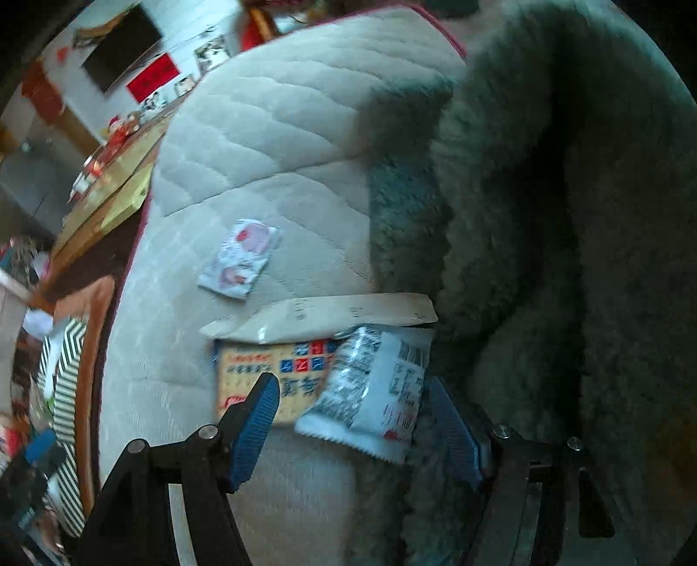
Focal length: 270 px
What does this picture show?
A gripper reaches toward several small packets lying on a white quilted mattress beside a dark fuzzy blanket, with a cluttered room in the background.

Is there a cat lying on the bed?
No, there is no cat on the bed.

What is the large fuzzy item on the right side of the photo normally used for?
It is normally used to keep a person warm, as a blanket does.

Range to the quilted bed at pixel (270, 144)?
26.1 centimeters.

